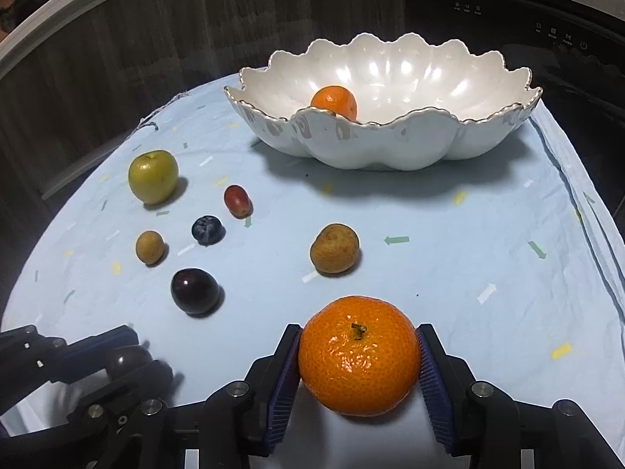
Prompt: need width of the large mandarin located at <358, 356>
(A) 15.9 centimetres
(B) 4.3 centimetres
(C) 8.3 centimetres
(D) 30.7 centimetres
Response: (B)

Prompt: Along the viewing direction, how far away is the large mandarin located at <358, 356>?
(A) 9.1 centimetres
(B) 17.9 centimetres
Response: (A)

